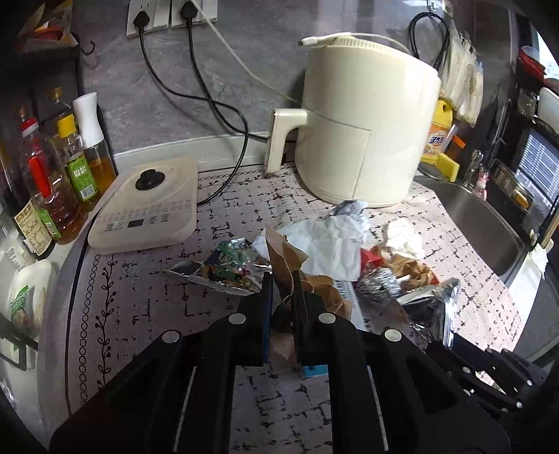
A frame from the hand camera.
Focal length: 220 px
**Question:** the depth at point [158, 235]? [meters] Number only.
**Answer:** 0.231

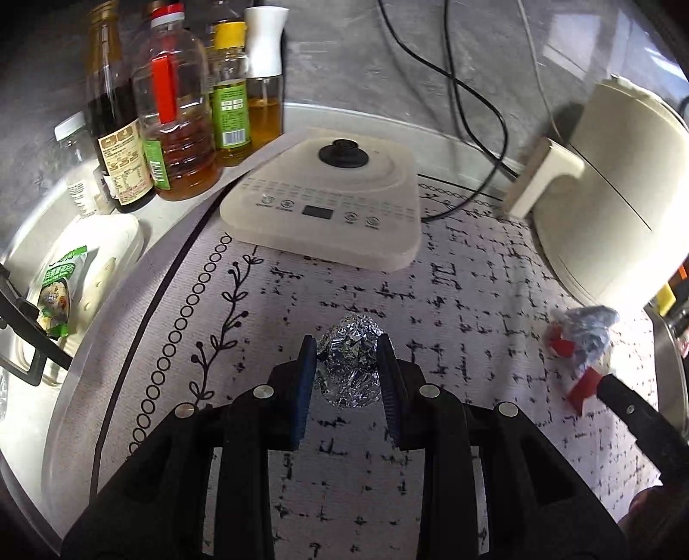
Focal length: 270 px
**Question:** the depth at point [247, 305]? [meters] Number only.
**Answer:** 0.181

